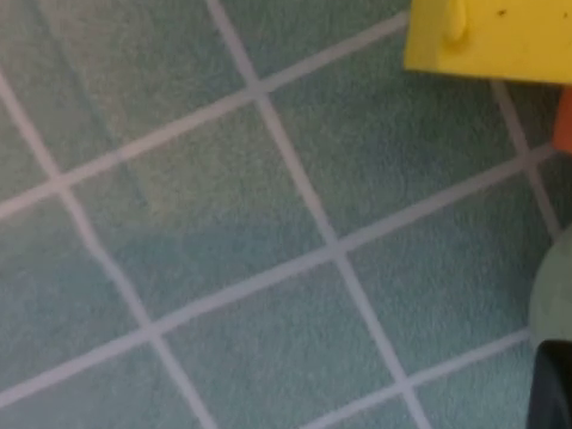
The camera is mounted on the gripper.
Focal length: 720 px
Estimate how far from the lens the surface at 336,191 is. Tell me briefly. -> In this image, the depth of the surface at 336,191 is roughly 17.0 cm.
What's the depth to the surface at 520,122? Tell me briefly. -> The z-distance from the camera to the surface at 520,122 is 16.6 cm.
Measure the surface at 336,191 to the surface at 323,328, straight line. Tell me briefly. -> Straight-line distance, the surface at 336,191 to the surface at 323,328: 3.4 cm.
The surface at 520,122 to the surface at 14,343, how far? Tell me briefly. -> The 3D distance between the surface at 520,122 and the surface at 14,343 comes to 13.1 cm.
How much distance separates the camera from the surface at 14,343? Tell me briefly. -> The surface at 14,343 lies at roughly 18.0 cm from the camera.
The surface at 323,328 is less than 30 cm from camera, true? -> Yep.
Please report the distance between the lens and the surface at 190,351. Tell me briefly. -> Seen from the camera, the surface at 190,351 lies at a depth of 18.0 cm.
What's the distance from my viewpoint to the surface at 159,404? Tell me briefly. -> From the viewpoint of this photo, the surface at 159,404 is 18.3 cm away.
